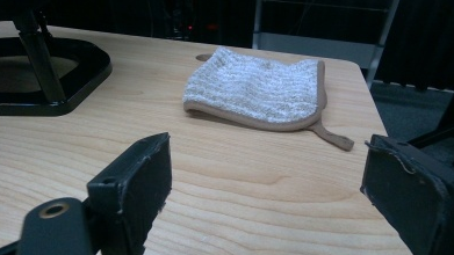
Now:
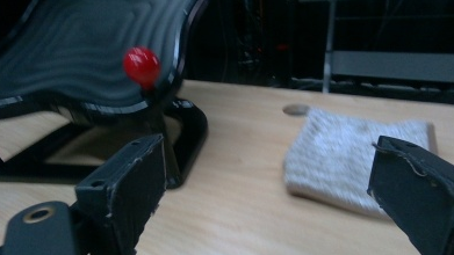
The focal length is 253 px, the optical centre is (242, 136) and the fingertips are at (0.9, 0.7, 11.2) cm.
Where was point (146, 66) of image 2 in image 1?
out of view
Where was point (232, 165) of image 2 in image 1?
[132, 95]
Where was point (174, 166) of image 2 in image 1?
[60, 92]
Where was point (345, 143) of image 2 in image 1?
[246, 73]
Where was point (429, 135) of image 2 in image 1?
[319, 68]
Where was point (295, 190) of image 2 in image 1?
[190, 105]
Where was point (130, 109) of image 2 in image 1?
out of view
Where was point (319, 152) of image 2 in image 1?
[221, 78]
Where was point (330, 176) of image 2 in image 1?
[226, 94]
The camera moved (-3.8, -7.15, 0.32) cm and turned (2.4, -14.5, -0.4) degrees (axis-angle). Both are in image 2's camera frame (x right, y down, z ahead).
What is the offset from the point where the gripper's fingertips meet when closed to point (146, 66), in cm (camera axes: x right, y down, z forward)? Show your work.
Same point in image 1: out of view, so can't triangulate
Estimated depth ~ 21.7 cm
Right of the camera = (x - centre x) * depth / focal length = (146 - 242) * 21.7 / 253 = -8.2 cm
Down from the camera = (y - centre y) * depth / focal length = (66 - 136) * 21.7 / 253 = -6.0 cm
Offset = (right, down, depth) - fingertips = (-8.2, -6.0, 21.7) - (0.9, 0.7, 11.2) = (-9.1, -6.7, 10.5) cm
Would closing now pinch that exact spot? no
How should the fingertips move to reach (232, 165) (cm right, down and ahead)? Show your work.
Same point in image 1: (132, 95)
Lens distortion: small
Corrected for the turn = (132, 95) rotated by (-2.4, 14.5, 0.4) degrees = (203, 108)
Parallax in y = 108 - 165 = -57 px
Pixels from centre = 108 - 136 = -28 px
Depth = (focal length * move down - pixels from centre * move ahead) / parallax = (253 * (-7.15) - (-28) * 0.32) / (-57) = (-1808.95 - (-8.96)) / (-57) = -1799.99 / (-57) = 31.6 cm
Right of the camera = (x - centre x) * depth / focal length = (232 - 242) * 31.6 / 253 = -1.2 cm
Down from the camera = (y - centre y) * depth / focal length = (165 - 136) * 31.6 / 253 = 3.6 cm
Offset = (right, down, depth) - fingertips = (-1.2, 3.6, 31.6) - (0.9, 0.7, 11.2) = (-2.1, 2.9, 20.4) cm
Would closing now pinch that exact spot? no
